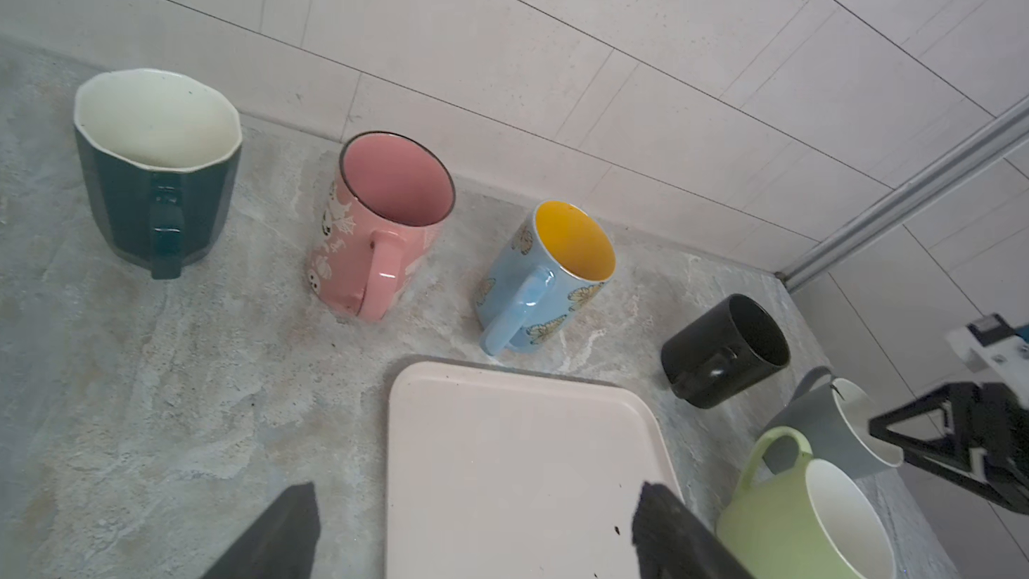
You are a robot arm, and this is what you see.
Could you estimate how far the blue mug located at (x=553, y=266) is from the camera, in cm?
36.5

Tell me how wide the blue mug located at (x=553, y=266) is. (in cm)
7.7

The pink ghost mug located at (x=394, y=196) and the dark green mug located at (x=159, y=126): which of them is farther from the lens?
pink ghost mug

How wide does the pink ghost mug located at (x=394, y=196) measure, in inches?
3.1

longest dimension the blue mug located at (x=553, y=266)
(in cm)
14.6

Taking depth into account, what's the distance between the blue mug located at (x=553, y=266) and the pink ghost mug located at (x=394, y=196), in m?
0.139

